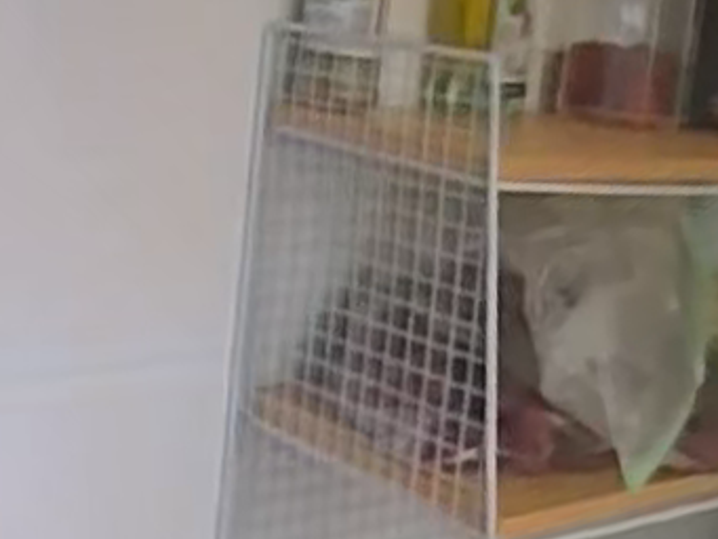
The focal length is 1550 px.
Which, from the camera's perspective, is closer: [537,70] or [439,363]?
[439,363]

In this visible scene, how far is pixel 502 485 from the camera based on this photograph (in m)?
0.646

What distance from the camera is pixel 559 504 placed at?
2.125 feet

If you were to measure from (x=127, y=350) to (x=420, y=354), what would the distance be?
0.496 feet

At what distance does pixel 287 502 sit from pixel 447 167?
8.74 inches

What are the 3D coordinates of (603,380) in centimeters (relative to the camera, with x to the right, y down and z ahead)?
(9.6, 4.4, 61.1)

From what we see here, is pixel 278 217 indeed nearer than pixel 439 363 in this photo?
No

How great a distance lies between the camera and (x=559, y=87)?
79.8 cm

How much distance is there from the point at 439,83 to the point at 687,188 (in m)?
0.133

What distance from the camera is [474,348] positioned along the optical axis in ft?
2.033

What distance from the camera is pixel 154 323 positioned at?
0.743m

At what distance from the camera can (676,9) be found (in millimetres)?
786

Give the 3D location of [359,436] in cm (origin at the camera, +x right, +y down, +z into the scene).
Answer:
(0.0, 7.1, 67.0)

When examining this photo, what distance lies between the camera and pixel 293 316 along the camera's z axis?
2.429 ft

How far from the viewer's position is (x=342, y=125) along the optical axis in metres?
0.685

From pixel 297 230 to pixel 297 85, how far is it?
7.9 cm

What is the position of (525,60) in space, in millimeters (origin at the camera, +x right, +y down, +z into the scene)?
(82, -104, 759)

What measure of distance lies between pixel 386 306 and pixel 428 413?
0.050 meters

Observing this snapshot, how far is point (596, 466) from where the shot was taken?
2.159ft

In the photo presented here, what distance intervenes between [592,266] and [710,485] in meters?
0.119
